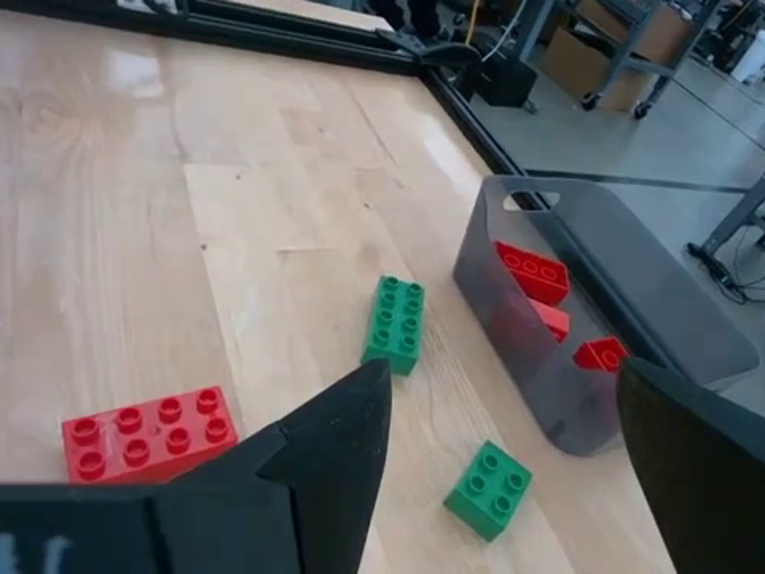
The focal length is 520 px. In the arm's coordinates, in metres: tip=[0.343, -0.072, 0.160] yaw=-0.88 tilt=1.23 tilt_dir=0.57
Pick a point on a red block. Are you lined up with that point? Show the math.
Red block: at (150, 429)
Where the gripper would land if lowered vertically: below the picture
Gap right in the picture ≈ -0.099 m
Gap up in the picture ≈ 0.058 m
Picture right, in the arm's axes = (cos(yaw), sin(yaw)) = (cos(-0.88), sin(-0.88)) = (0.637, -0.771)
Picture up, in the arm's axes = (-sin(yaw), cos(yaw)) = (0.771, 0.637)
Move = gap right × picture right + gap up × picture up = -0.099 × (0.637, -0.771) + 0.058 × (0.771, 0.637) = (-0.018, 0.113) m
Goal = tip + move = (0.343, -0.072) + (-0.018, 0.113) = (0.325, 0.041) m
Distance to move = √((-0.018)² + 0.113²) = 0.114 m
Lined up (within 0.02 m)? 0.114 ≥ 0.02, so no
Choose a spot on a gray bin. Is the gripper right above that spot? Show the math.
Gray bin: at (641, 303)
Where the gripper would land if lowered vertically: below the picture
Gap right in the picture ≈ 0.193 m
Gap up in the picture ≈ 0.230 m
Picture right, in the arm's axes = (cos(yaw), sin(yaw)) = (cos(-0.88), sin(-0.88)) = (0.637, -0.771)
Picture up, in the arm's axes = (-sin(yaw), cos(yaw)) = (0.771, 0.637)
Move = gap right × picture right + gap up × picture up = 0.193 × (0.637, -0.771) + 0.230 × (0.771, 0.637) = (0.300, -0.002) m
Goal = tip + move = (0.343, -0.072) + (0.300, -0.002) = (0.643, -0.074) m
Distance to move = √(0.300² + (-0.002)²) = 0.300 m
Lined up (within 0.02 m)? 0.300 ≥ 0.02, so no
